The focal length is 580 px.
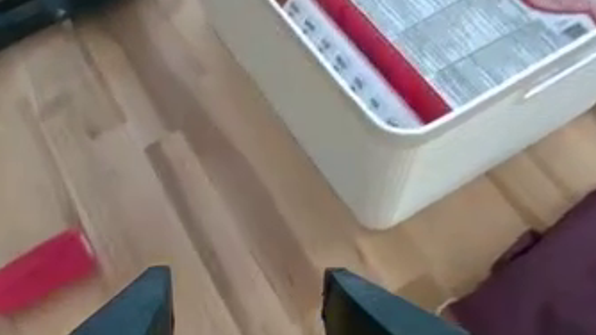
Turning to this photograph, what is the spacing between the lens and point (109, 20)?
67.6cm

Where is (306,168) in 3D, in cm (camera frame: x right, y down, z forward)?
(0.6, 0.1, 57.8)

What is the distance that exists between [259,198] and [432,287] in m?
0.17

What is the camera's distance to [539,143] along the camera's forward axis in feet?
1.91

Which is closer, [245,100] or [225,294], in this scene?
[225,294]

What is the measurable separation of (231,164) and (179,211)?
0.07 meters

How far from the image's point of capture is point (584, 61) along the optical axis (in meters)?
0.41

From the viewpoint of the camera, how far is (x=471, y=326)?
0.48 meters

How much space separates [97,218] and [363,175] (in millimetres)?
278

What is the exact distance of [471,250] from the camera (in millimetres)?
537

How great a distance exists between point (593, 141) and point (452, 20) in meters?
0.18

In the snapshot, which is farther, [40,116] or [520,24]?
[40,116]

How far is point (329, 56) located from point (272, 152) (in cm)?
11.2

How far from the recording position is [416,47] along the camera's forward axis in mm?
530

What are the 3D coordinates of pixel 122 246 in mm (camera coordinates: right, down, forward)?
(-171, 77, 544)

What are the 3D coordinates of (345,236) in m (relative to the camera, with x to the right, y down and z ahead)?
(0.041, 0.064, 0.546)

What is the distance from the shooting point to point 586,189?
560 mm

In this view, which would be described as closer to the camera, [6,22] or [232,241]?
[232,241]

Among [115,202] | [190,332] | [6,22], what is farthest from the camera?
[6,22]

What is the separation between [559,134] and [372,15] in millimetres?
209

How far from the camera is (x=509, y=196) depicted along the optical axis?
1.835ft

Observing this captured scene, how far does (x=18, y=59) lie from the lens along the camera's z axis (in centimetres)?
65.5

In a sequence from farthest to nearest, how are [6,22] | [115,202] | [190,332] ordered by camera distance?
1. [6,22]
2. [115,202]
3. [190,332]
